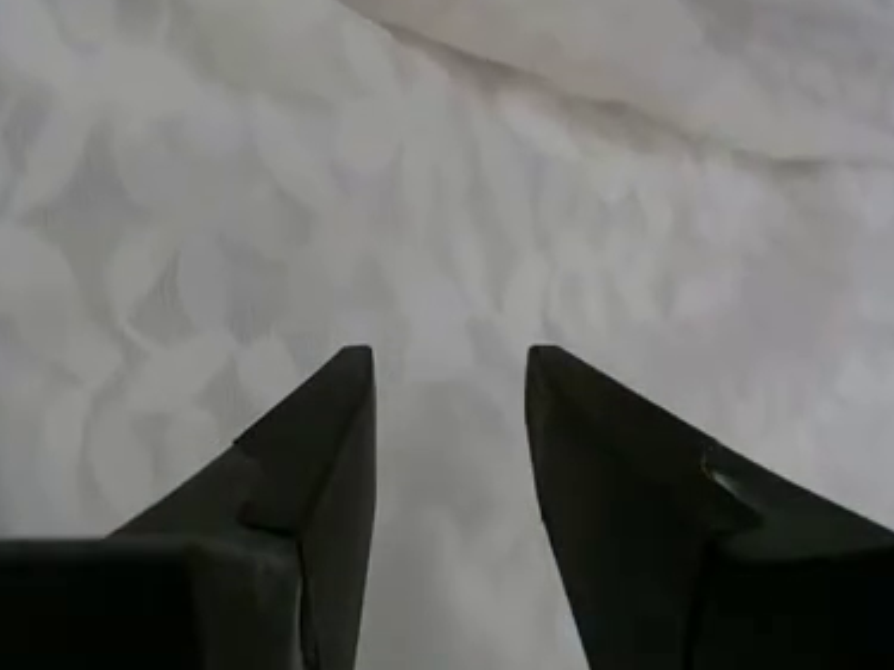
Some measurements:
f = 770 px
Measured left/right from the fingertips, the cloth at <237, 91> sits 4 centimeters left.
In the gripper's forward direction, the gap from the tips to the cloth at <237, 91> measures 8 centimeters.
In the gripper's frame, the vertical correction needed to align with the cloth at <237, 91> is 3 centimeters up.
